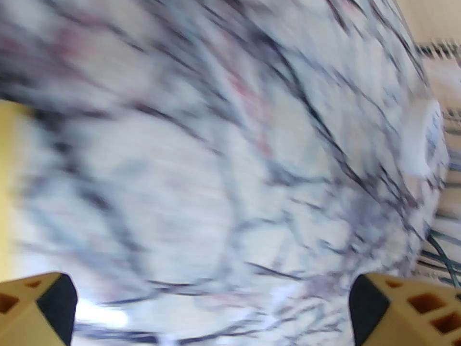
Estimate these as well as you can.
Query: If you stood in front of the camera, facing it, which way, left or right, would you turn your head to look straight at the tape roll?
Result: left
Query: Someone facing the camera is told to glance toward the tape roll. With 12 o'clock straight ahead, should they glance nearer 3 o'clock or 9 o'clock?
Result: 9 o'clock
